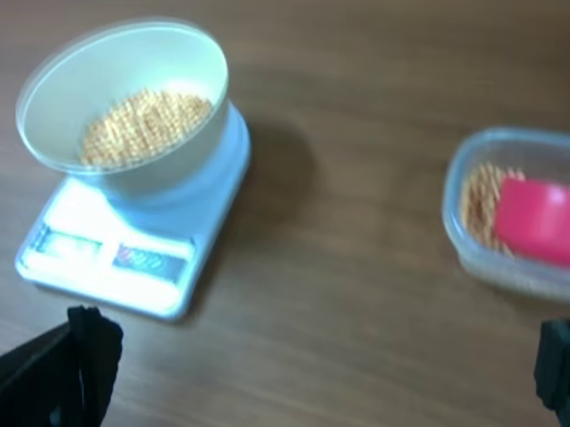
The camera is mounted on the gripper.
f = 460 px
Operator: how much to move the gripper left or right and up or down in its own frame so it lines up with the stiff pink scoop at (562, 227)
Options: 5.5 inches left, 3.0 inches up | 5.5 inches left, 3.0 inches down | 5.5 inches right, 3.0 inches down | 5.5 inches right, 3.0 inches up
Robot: 5.5 inches right, 3.0 inches down
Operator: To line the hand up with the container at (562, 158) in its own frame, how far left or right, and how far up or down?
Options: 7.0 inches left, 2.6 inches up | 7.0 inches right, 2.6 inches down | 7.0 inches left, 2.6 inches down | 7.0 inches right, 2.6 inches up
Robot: 7.0 inches right, 2.6 inches down
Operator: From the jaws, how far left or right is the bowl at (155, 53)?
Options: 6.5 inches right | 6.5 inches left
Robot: 6.5 inches left
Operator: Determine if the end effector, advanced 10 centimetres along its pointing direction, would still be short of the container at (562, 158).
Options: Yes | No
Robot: Yes
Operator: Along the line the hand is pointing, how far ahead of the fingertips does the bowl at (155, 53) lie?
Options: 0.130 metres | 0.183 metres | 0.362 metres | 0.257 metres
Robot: 0.362 metres
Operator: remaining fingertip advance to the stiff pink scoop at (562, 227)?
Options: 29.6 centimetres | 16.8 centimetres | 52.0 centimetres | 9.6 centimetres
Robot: 16.8 centimetres
